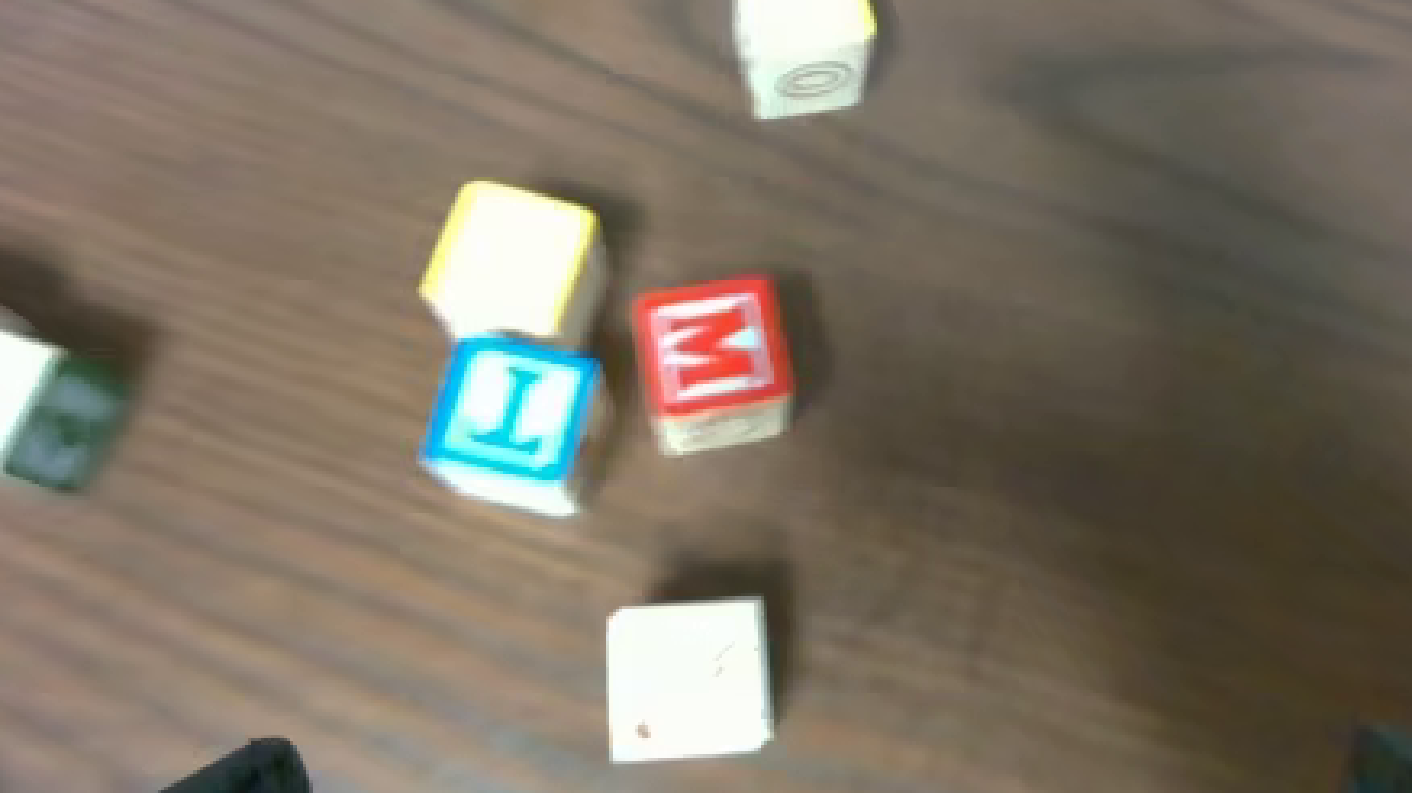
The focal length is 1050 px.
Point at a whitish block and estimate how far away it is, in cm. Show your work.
Position in the image: (514, 272)
Endpoints: (501, 332), (538, 195)
Size in the image = sqrt((538 - 501)^2 + (332 - 195)^2) = 142 px
Actual size: about 3.3 cm
Depth = focal length * actual size / size in the image = 1050 * 3.3 / 142 = 24.4 cm
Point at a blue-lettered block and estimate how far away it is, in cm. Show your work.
Position in the image: (523, 394)
Endpoints: (435, 403), (588, 441)
Size in the image = sqrt((588 - 435)^2 + (441 - 403)^2) = 158 px
Actual size: about 3.4 cm
Depth = focal length * actual size / size in the image = 1050 * 3.4 / 158 = 22.6 cm
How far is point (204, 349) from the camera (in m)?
0.26
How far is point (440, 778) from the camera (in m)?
0.23
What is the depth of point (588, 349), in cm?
26.3
